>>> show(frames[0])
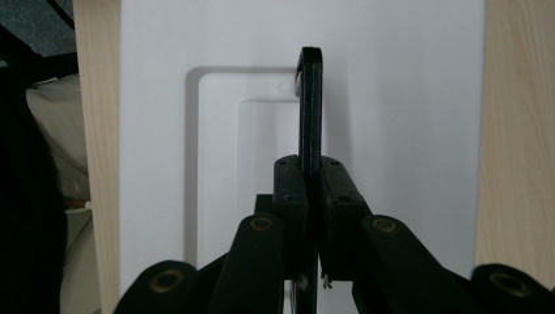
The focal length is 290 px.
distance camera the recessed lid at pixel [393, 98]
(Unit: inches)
6.5
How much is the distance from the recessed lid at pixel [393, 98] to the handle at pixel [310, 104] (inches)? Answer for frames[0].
3.7
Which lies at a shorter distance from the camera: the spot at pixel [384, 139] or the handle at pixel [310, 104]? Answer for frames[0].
handle at pixel [310, 104]
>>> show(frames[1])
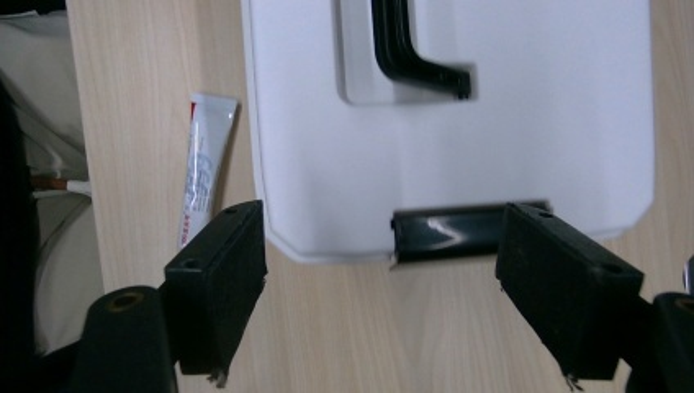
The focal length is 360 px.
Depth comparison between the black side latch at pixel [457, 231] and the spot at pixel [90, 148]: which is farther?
spot at pixel [90, 148]
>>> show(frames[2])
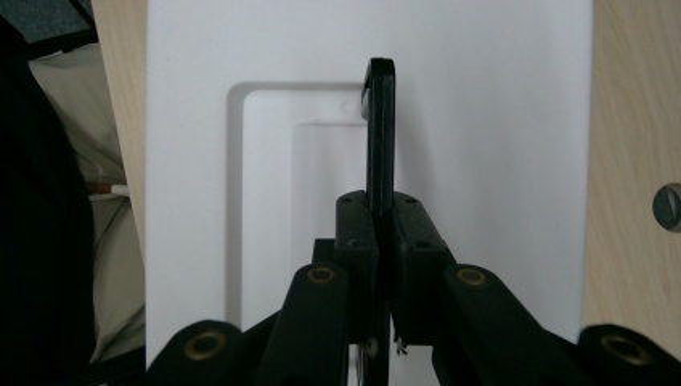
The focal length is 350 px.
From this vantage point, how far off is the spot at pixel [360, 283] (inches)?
3.1
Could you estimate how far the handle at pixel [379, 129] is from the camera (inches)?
3.7
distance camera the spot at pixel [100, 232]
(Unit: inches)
15.9
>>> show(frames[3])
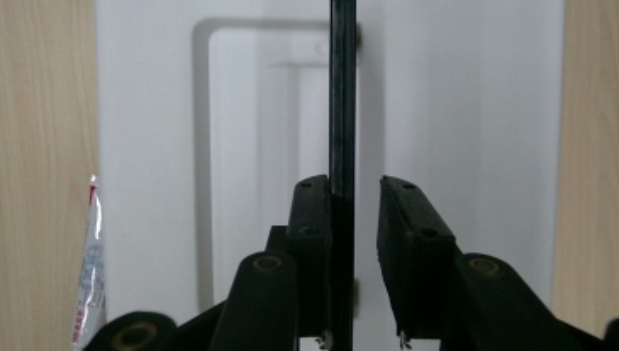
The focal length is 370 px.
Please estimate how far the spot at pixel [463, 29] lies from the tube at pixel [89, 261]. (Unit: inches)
10.5
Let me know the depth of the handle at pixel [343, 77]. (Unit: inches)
3.5
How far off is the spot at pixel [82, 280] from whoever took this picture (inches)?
10.0
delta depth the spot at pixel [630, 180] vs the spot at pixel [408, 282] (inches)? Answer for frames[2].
10.6
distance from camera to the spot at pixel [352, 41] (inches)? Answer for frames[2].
6.9
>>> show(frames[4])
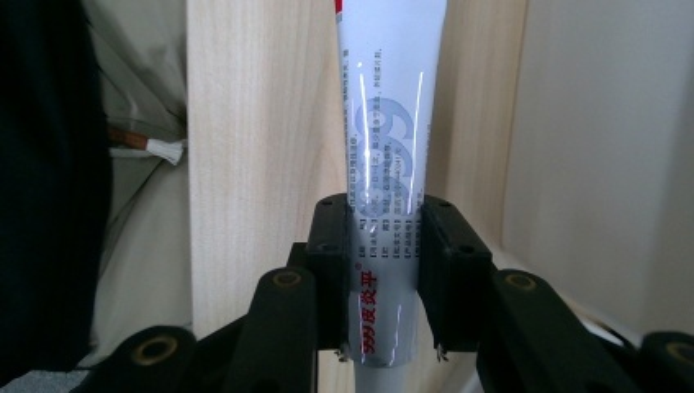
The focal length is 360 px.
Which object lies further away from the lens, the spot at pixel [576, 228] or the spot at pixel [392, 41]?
spot at pixel [576, 228]
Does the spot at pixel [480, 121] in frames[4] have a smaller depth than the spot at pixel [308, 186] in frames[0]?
No.
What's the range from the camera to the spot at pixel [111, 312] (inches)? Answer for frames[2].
15.4
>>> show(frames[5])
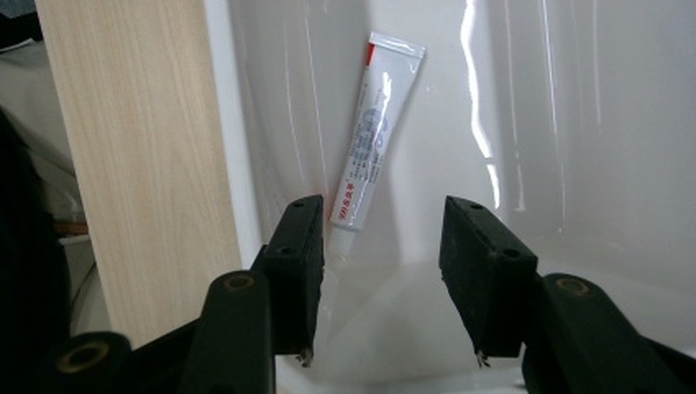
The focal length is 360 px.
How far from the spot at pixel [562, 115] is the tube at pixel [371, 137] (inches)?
4.9
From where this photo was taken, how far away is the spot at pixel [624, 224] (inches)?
8.9
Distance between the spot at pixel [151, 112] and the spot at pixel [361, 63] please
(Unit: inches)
5.5
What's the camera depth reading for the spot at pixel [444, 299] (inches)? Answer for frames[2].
2.8
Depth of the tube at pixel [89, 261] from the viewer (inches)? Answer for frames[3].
10.1
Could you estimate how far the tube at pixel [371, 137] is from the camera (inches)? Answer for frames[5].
8.9
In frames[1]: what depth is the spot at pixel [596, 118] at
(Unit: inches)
6.2
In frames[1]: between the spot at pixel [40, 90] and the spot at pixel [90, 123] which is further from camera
spot at pixel [40, 90]
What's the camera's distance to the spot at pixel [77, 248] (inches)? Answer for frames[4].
9.5
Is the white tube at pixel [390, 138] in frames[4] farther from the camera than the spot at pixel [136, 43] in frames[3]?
No.
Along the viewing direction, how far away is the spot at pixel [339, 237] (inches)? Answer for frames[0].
3.0
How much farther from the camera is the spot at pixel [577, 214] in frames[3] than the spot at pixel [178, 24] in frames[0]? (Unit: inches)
5.1
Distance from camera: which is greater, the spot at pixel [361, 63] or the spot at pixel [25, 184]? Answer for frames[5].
spot at pixel [25, 184]
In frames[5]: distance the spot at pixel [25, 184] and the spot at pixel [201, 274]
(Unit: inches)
7.7
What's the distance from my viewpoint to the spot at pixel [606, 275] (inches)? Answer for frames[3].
12.3
